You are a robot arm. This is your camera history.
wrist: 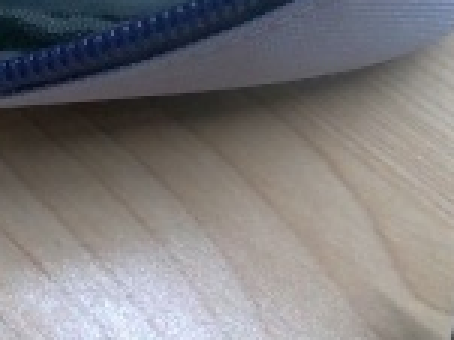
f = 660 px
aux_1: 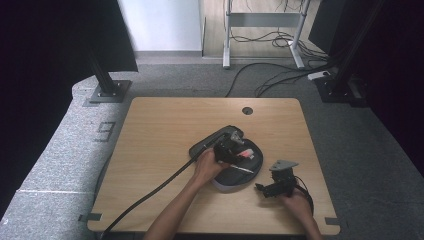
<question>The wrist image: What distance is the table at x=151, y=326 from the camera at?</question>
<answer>9.9 cm</answer>
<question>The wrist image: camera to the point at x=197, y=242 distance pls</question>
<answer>10.9 cm</answer>
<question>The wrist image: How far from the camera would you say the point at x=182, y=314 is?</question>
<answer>10.1 cm</answer>
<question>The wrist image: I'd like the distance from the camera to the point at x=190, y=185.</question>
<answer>11.4 cm</answer>
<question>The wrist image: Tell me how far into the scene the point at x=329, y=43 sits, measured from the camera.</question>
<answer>11.2 cm</answer>
